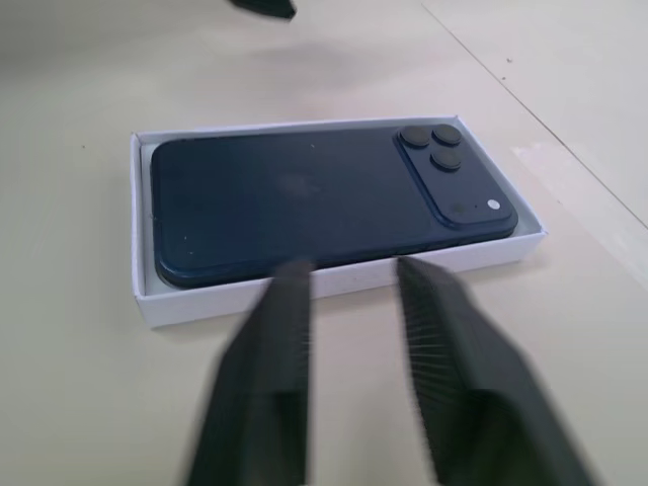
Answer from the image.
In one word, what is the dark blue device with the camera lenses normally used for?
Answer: Communication
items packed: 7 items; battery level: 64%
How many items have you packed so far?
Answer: I have packed 7 items so far.
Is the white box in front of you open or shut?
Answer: The white box is open, with no lid on it.
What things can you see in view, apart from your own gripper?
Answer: A dark blue phone, a white box, a pale surface
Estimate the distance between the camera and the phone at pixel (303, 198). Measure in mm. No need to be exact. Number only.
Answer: 168
